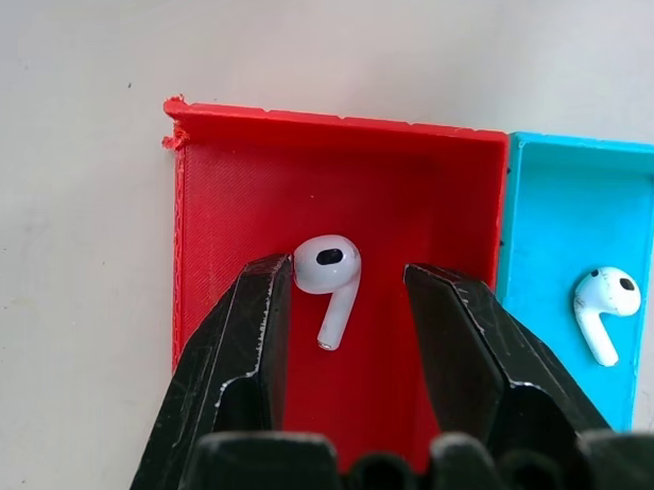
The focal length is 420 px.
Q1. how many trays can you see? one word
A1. Two

Q2. Checking: how far is point [227, 135] from my camera right now (mm)? Roughly is fine. Spell it out.
A2. One hundred two millimetres.

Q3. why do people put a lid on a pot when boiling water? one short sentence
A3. The lid traps heat so the water boils faster.

Q4. Straight-line distance, point [12, 435] to the earbuds located at [330, 268] (mm)? Roughly is fine. Spell it out.
A4. Ninety-seven millimetres.

Q5. Any idea how far point [518, 159] is from the red tray located at [240, 172] (mm)? Roughly is fine. Spell it out.
A5. Sixty-seven millimetres.

Q6. What's the depth to the earbuds located at [330, 268] (mm)? Roughly is fine. Spell it out.
A6. One hundred four millimetres.

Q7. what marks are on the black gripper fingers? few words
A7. pale scuffs along the edges

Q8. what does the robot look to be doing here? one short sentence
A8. It seems to be picking up or placing a white earbud in the red tray.

